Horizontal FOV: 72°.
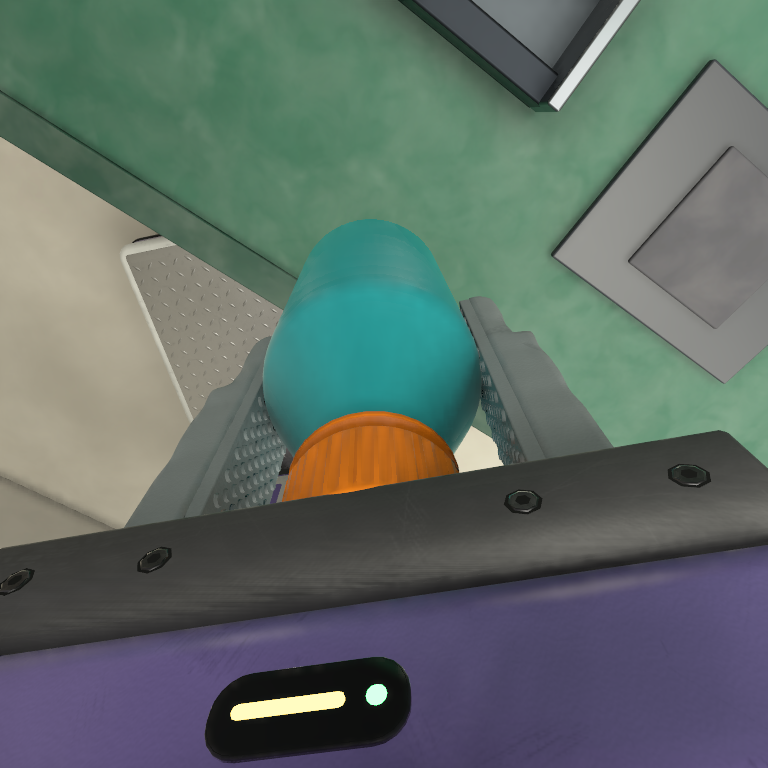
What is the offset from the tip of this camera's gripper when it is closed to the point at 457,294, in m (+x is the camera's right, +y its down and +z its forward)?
(0.063, -0.062, 0.251)

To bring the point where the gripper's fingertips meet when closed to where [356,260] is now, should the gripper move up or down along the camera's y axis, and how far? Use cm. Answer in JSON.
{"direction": "up", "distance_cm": 2.3}

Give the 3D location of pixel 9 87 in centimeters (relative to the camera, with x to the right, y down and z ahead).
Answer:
(-26.7, -21.2, 37.6)

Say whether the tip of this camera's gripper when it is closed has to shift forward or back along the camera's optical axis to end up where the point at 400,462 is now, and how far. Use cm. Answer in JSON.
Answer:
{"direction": "back", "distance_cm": 10.1}

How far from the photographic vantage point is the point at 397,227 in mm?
205

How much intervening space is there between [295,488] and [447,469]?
26 mm

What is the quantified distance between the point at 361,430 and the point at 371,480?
0.014 m

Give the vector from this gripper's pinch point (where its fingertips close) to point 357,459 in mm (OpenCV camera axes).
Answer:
(-2, 24, -102)

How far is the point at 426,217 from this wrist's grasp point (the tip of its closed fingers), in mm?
255

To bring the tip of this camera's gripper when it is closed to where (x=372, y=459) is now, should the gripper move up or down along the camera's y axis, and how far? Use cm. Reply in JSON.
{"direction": "down", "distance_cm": 2.4}

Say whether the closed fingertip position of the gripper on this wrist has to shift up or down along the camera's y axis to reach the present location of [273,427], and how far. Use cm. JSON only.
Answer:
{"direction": "down", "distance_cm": 2.5}

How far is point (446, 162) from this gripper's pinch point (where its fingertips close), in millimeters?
260

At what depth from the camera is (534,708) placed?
0.145ft

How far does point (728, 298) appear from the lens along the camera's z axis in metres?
0.419

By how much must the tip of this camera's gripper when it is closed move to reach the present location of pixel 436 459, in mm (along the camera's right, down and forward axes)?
(11, 25, -96)

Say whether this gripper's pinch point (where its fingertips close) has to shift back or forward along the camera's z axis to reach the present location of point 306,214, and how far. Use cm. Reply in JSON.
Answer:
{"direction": "forward", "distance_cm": 22.5}

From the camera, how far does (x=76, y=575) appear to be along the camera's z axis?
73mm

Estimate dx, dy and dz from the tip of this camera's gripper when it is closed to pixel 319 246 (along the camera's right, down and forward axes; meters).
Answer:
(-0.022, -0.039, 0.012)

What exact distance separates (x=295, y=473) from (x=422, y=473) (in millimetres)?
24

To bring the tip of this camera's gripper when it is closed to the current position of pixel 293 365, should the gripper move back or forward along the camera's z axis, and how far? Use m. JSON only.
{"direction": "back", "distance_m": 0.063}
